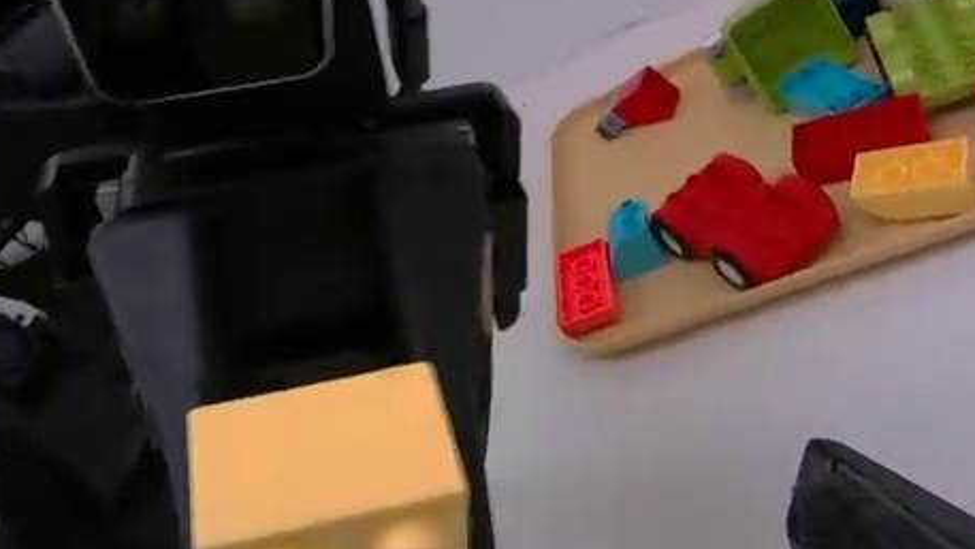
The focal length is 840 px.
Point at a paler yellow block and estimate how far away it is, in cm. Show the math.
Location: (331, 483)
Opposite edges: (195, 546), (467, 490)
Apparent span = sqrt((467 - 195)**2 + (546 - 490)**2) = 278 px
True span ~ 3.1 cm
Depth = focal length * true span / apparent span = 840 * 3.1 / 278 = 9.4 cm
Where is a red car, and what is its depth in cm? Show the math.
Location: (762, 229)
Opposite edges: (720, 273), (767, 182)
Apparent span = sqrt((767 - 720)**2 + (273 - 182)**2) = 102 px
True span ~ 5.5 cm
Depth = focal length * true span / apparent span = 840 * 5.5 / 102 = 45.3 cm
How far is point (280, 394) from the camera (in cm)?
10.7
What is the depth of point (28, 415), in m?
0.355
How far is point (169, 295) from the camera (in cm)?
14.1
